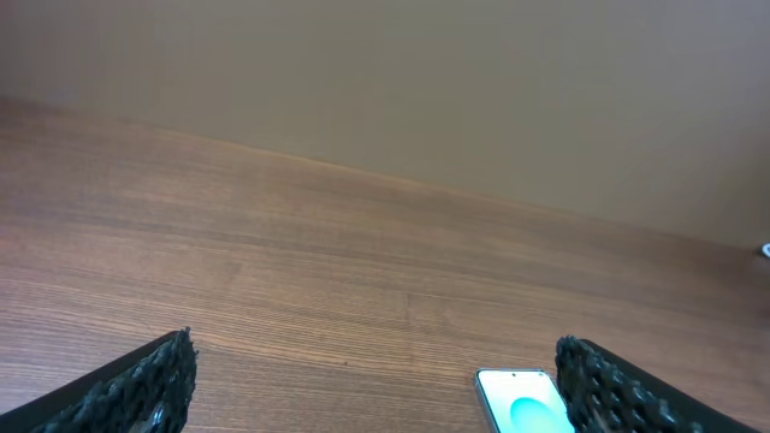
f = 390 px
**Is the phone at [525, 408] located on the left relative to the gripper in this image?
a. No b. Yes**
a. No

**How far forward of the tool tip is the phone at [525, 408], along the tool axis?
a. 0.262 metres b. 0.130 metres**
b. 0.130 metres

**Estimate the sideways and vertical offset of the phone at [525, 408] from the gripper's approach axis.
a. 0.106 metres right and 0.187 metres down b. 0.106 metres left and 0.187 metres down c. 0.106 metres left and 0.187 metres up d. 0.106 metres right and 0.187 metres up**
a. 0.106 metres right and 0.187 metres down

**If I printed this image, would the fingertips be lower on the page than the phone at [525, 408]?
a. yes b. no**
b. no

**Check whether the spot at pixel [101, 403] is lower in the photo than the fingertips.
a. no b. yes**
b. yes

